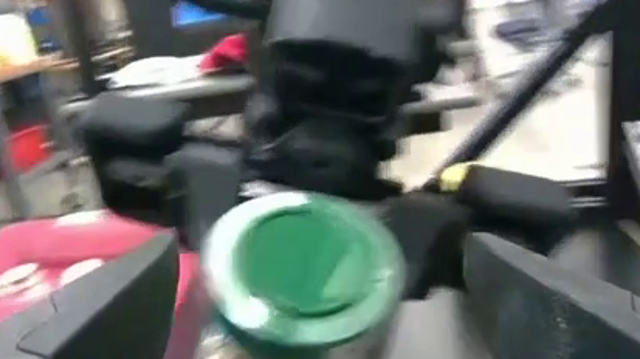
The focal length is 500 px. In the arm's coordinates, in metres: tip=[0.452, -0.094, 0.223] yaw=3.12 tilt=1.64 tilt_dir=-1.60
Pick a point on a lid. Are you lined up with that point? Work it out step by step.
Lid: pixel (302, 254)
Going straight down, the gripper lands at: (330, 297)
Offset right in the picture ≈ -0.005 m
Offset up in the picture ≈ 0.009 m
Picture right, in the arm's axes = (cos(yaw), sin(yaw)) = (cos(3.12), sin(3.12)) = (-1.000, 0.022)
Picture up, in the arm's axes = (-sin(yaw), cos(yaw)) = (-0.022, -1.000)
Move = offset right × picture right + offset up × picture up = -0.005 × (-1.000, 0.022) + 0.009 × (-0.022, -1.000) = (0.005, -0.009) m
New position = tip + move = (0.452, -0.094) + (0.005, -0.009) = (0.457, -0.103) m
Distance to move = √(0.005² + (-0.009)²) = 0.010 m
Lined up (within 0.02 m)? 0.010 < 0.02, so yes
